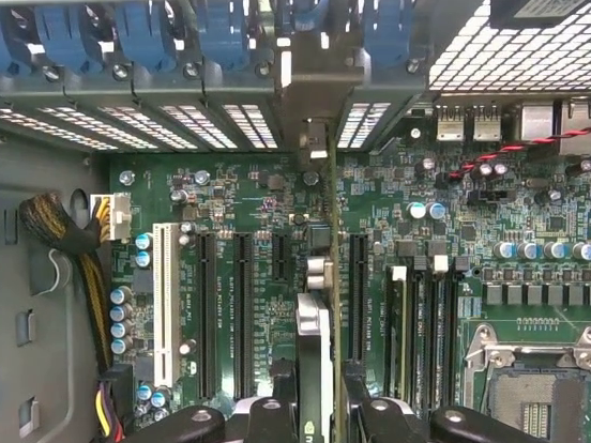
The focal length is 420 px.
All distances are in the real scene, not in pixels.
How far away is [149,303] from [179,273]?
2.5cm

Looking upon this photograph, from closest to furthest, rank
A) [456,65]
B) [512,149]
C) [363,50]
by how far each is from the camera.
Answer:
[363,50]
[456,65]
[512,149]

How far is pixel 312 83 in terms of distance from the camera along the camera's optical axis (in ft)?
0.382

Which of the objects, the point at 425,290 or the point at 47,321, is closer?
the point at 47,321

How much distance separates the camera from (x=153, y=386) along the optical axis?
22.7 cm

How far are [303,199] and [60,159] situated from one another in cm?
12.1

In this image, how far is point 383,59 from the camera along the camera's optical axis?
0.364 ft

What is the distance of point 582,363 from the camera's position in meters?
0.216

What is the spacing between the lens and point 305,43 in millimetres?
116

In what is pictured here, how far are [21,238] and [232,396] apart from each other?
13.2 cm

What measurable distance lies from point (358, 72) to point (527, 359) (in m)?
0.187

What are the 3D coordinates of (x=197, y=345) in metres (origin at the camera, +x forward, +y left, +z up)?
(0.228, 0.054, -0.068)

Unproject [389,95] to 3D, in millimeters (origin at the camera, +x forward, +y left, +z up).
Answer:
(124, -27, 37)

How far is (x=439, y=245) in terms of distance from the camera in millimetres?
221

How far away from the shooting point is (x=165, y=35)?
108 millimetres

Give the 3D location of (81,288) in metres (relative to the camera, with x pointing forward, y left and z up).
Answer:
(0.215, 0.111, -0.035)

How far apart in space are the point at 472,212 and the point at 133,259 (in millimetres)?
185

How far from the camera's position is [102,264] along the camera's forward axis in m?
0.223

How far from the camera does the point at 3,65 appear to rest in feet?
0.372

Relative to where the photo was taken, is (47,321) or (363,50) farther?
(47,321)

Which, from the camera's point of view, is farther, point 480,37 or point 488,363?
point 488,363

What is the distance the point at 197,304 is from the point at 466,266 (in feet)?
0.460

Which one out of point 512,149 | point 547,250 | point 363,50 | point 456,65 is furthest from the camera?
point 547,250
